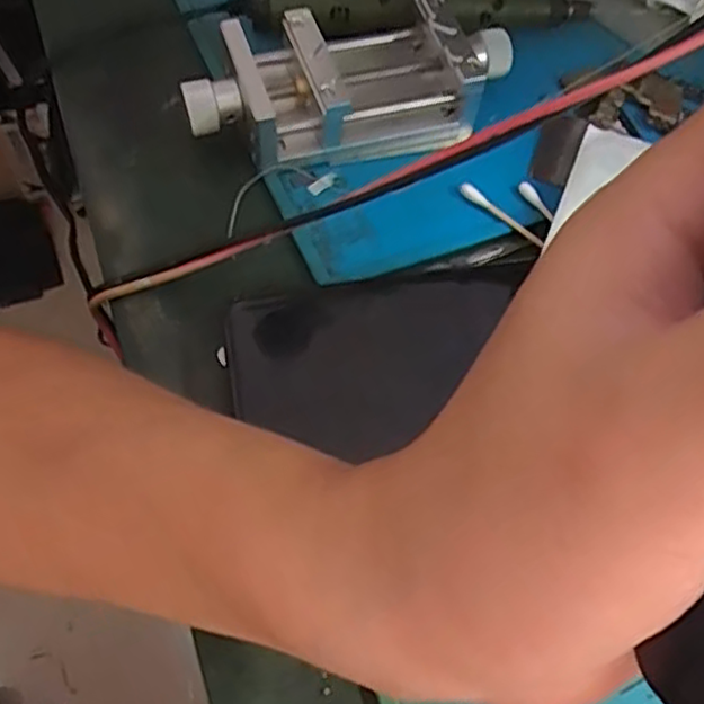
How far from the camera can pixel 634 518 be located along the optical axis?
0.094m

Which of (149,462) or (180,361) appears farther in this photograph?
(180,361)

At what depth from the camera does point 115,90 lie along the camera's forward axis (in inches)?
13.13

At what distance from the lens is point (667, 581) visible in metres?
0.100

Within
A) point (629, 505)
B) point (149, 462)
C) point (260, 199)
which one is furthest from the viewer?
point (260, 199)

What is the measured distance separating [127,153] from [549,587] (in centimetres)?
26.7

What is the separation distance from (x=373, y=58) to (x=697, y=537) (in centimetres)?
28.0

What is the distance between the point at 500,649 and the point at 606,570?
0.072ft

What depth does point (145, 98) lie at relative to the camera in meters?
0.334

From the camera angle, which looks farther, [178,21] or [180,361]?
[178,21]

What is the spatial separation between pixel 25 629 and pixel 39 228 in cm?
60.2

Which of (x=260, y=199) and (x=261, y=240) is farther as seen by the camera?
(x=260, y=199)

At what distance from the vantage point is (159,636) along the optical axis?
951mm

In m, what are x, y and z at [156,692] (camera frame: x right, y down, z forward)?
(-0.234, 0.407, 0.945)

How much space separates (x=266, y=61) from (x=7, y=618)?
0.856 meters

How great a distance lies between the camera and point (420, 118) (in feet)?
1.067

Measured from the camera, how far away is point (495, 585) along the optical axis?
0.344 feet

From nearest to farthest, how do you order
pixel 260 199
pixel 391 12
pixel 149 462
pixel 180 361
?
pixel 149 462
pixel 180 361
pixel 260 199
pixel 391 12

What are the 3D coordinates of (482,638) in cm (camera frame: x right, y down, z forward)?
(1.9, 4.1, 11.1)

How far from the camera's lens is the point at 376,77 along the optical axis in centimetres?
32.6

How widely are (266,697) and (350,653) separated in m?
0.105

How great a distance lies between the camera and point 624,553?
96 millimetres

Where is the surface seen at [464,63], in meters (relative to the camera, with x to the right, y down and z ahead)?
(0.045, -0.116, 0.312)
